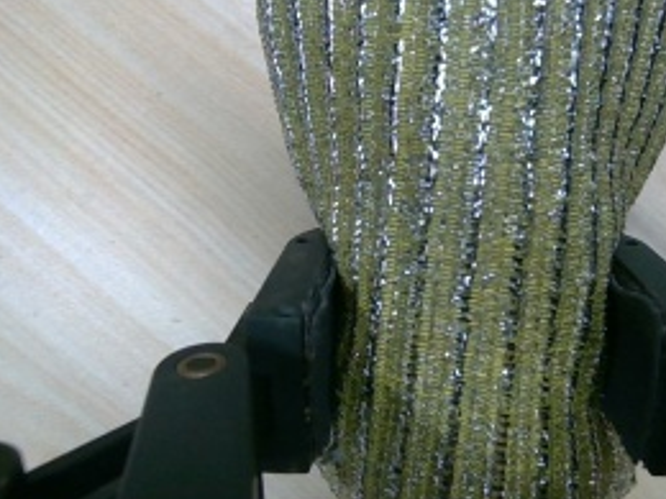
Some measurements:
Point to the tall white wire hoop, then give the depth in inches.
I don't see the tall white wire hoop anywhere in the frame.
Give a pixel on a sponge, and its distance along the optical axis in inches.
(472, 159), 2.7 inches
